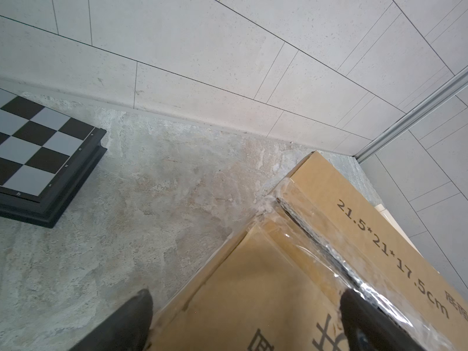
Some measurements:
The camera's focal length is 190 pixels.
Determine the vertical component, in the gripper camera image, of the black-and-white checkered board case located at [39, 151]'s offset from the gripper's pointing line. Give it in cm. -> Target offset 2.4cm up.
Do we move right or left to line up with the box located at [316, 244]? -> The answer is right.
Would the gripper still be short of the black-and-white checkered board case located at [39, 151] after advancing 20cm in the direction it points? Yes or no? -> No.
Is the target, the black-and-white checkered board case located at [39, 151], left or right of where the fingers are? -> I'd say left.
Along the gripper's pointing direction, would the box located at [316, 244] lie beyond a 9.2cm advance? Yes or no? -> No.
